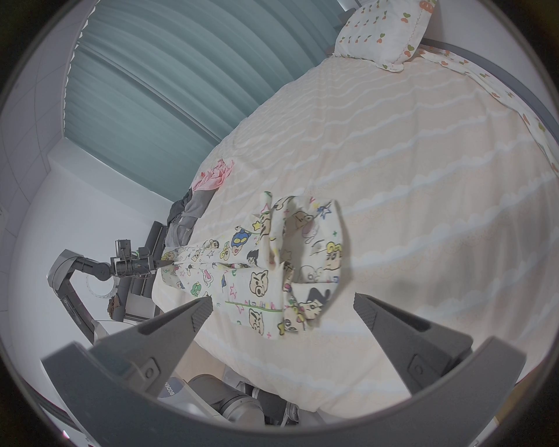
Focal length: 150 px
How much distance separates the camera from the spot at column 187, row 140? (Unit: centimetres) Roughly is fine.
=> 144 cm
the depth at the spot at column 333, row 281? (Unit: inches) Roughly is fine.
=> 6 in
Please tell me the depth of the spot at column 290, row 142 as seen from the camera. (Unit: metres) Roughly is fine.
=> 0.40 m
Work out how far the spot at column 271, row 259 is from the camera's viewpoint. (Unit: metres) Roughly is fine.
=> 0.20 m
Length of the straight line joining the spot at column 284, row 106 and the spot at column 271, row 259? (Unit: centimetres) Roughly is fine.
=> 74 cm
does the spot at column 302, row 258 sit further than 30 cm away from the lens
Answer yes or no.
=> no
